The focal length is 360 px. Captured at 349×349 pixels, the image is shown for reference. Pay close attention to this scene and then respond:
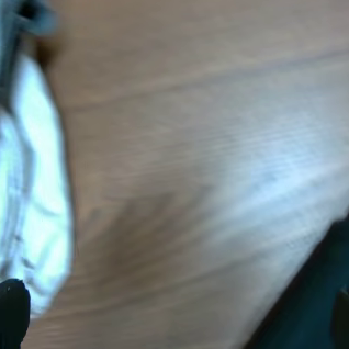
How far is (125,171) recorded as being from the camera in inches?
11.74

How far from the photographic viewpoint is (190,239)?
0.286 m

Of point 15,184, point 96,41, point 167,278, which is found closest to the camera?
point 15,184

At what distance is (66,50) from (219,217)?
7.80 inches

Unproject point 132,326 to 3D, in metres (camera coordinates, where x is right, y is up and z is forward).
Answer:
(-0.034, -0.121, 0.284)

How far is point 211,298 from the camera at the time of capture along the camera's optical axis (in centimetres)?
27.9

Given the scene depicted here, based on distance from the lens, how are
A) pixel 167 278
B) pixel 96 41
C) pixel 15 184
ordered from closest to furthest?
pixel 15 184, pixel 167 278, pixel 96 41

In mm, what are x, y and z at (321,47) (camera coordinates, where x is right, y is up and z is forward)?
(121, 104, 289)

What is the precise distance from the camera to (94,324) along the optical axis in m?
0.288

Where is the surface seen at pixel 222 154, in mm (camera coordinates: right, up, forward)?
(39, 17, 290)

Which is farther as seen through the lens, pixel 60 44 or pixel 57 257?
pixel 60 44

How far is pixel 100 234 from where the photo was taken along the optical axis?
0.968 ft

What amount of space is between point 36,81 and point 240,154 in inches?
6.71

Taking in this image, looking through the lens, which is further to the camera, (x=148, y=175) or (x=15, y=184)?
(x=148, y=175)

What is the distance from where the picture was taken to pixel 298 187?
280 millimetres

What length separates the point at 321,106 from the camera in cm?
28.4

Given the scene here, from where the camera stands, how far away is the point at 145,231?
11.45 inches

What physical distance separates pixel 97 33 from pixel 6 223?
17.8 centimetres

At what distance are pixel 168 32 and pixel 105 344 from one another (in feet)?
0.865

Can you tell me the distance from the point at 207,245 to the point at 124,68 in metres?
0.165

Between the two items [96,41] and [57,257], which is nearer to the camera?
[57,257]

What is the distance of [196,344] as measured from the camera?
27.6 cm

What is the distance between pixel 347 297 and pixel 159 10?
0.945ft
